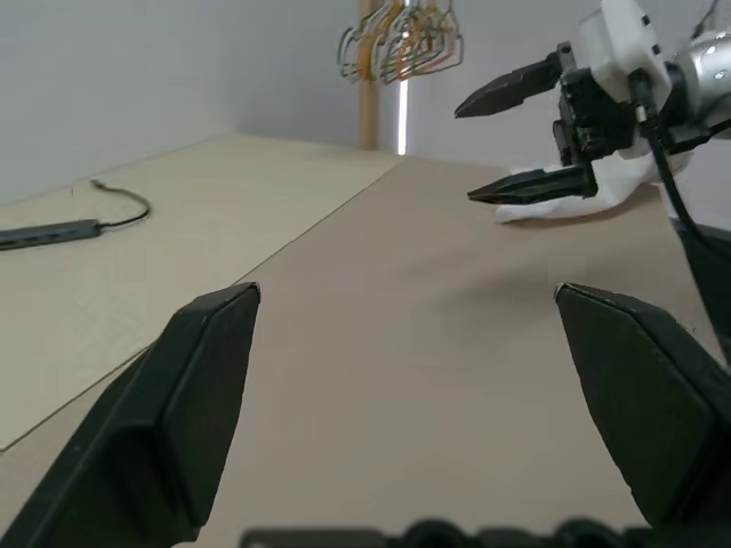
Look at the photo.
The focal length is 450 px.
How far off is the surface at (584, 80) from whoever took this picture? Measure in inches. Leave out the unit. 10.4
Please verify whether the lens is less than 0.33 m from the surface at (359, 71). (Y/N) N
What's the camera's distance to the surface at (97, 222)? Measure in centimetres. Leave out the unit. 51.1
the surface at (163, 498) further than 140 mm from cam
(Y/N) N
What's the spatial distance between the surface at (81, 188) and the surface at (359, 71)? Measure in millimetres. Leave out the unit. 454
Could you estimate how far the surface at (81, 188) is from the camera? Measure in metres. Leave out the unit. 0.653
